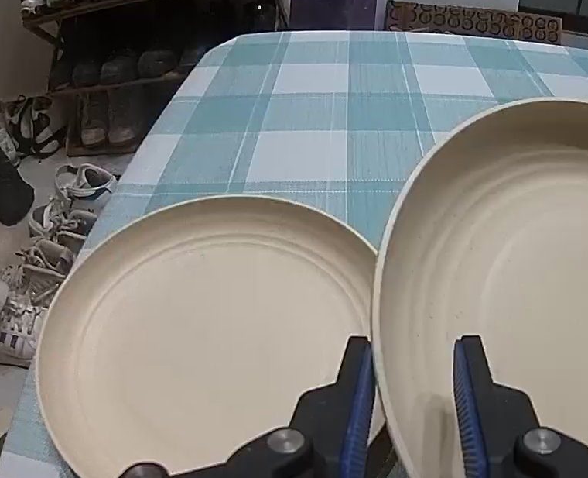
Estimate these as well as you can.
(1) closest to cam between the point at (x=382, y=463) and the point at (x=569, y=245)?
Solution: the point at (x=569, y=245)
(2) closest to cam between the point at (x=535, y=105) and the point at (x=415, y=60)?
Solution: the point at (x=535, y=105)
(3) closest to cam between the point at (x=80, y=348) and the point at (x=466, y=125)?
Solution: the point at (x=466, y=125)
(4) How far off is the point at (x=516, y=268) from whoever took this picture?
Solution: 5.8 inches
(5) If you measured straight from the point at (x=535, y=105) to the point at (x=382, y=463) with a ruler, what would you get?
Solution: 6.5 inches
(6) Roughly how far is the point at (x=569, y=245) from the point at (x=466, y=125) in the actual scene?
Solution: 2.3 inches
